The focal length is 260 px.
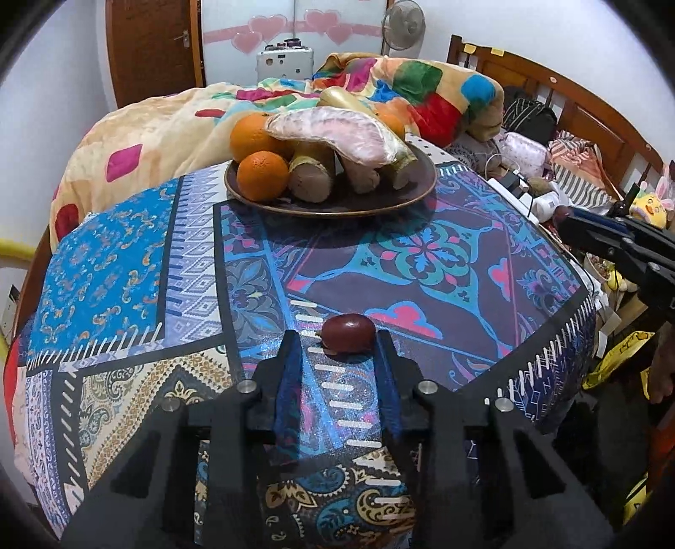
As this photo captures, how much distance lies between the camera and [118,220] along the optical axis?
197mm

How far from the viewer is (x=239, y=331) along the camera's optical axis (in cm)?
13.1

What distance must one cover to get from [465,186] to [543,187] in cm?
64.4

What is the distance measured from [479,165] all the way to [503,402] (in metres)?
0.753

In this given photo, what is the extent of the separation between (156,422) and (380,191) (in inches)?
8.28

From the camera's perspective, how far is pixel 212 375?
11.4 centimetres

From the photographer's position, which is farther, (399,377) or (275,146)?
(275,146)

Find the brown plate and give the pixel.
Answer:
(380, 201)

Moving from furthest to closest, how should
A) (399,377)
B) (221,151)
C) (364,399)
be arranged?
(221,151)
(364,399)
(399,377)

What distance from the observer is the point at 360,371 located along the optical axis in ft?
0.390

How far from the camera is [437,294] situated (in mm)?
150

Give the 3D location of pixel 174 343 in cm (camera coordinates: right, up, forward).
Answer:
(-9.4, -4.1, 12.4)

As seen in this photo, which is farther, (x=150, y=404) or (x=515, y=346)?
(x=515, y=346)

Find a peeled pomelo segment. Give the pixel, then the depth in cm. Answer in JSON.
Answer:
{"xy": [338, 135], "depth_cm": 15.7}

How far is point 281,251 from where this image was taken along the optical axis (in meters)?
0.171

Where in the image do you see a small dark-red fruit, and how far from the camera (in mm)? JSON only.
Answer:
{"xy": [347, 332], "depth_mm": 117}

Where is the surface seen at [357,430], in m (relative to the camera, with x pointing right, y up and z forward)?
(0.008, -0.070, 0.099)

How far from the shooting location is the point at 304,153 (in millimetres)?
176

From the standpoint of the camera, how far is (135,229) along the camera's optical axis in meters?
0.189

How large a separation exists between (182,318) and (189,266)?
0.143ft
